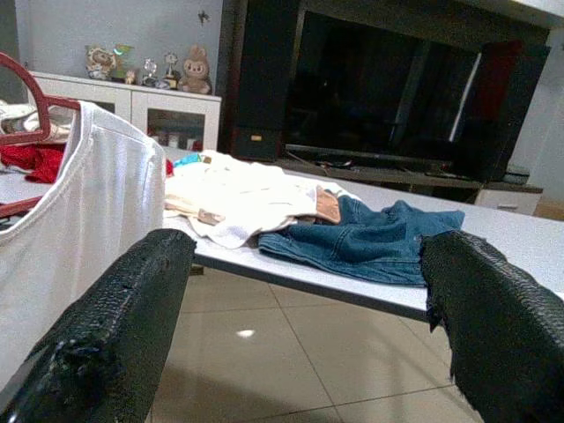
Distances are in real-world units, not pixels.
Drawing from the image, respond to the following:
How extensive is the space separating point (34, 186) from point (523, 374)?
74.7 centimetres

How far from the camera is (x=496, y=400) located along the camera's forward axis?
70mm

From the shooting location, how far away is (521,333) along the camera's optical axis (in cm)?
6.4

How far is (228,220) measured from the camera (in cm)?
51.7

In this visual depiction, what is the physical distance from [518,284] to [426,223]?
1.770 ft

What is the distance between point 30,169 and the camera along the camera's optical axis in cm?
69.5

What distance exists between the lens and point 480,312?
0.075 meters

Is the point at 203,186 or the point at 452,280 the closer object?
the point at 452,280

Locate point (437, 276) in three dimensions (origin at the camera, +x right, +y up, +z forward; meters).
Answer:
(0.042, -0.018, 0.095)

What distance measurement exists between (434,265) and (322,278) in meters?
0.350

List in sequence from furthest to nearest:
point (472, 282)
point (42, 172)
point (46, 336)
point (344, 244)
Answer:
1. point (42, 172)
2. point (344, 244)
3. point (472, 282)
4. point (46, 336)

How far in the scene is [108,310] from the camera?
0.204 ft

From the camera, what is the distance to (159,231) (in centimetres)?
9.3

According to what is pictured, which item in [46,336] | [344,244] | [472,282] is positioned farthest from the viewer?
[344,244]

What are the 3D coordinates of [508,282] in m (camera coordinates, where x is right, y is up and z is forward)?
(0.045, -0.015, 0.070)

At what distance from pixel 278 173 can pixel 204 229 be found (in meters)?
0.524

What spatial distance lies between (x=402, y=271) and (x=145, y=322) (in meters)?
0.417

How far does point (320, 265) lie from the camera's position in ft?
1.515

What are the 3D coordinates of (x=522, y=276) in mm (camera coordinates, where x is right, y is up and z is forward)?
(49, -14, 72)

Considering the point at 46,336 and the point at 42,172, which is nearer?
the point at 46,336

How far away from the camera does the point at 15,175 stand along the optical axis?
67.4cm

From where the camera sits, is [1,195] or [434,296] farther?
[1,195]
